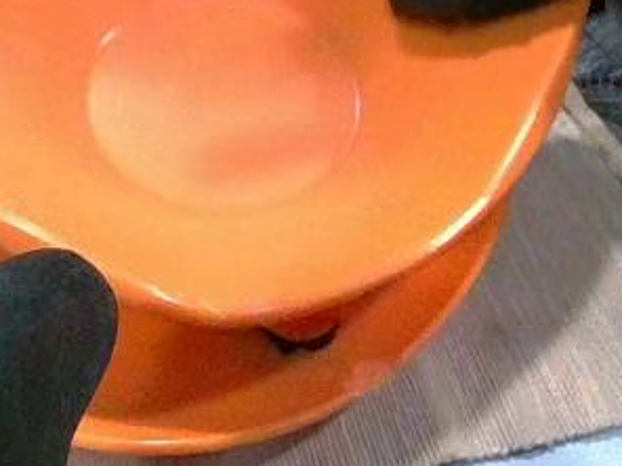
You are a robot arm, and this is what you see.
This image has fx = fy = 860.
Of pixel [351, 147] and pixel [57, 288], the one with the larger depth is pixel [351, 147].
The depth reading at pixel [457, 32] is 0.247 m.
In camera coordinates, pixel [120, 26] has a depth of 0.284 m.
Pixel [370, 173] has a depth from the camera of 0.243 m.
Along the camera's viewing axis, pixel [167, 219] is 0.234 m out.
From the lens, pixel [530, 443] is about 0.205 m away.
